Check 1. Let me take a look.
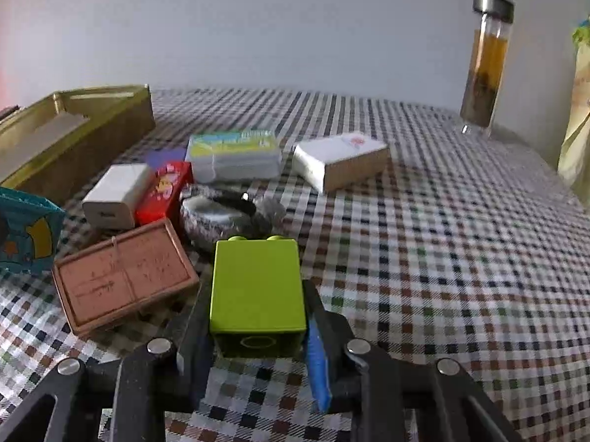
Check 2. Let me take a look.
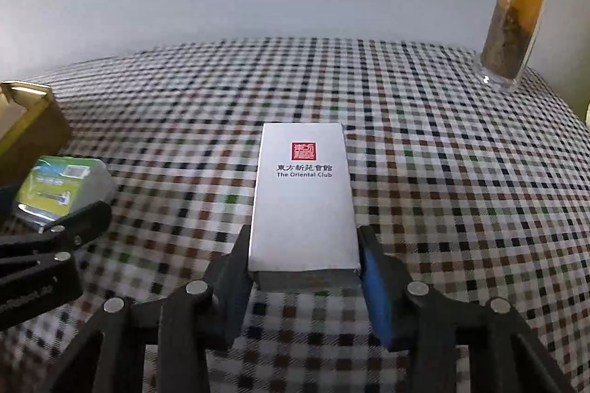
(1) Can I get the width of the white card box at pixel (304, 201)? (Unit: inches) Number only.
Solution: 1.5
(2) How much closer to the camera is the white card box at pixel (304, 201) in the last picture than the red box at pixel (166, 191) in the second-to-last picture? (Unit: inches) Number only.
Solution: 3.1
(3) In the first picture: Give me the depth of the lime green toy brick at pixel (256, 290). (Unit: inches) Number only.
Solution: 3.9
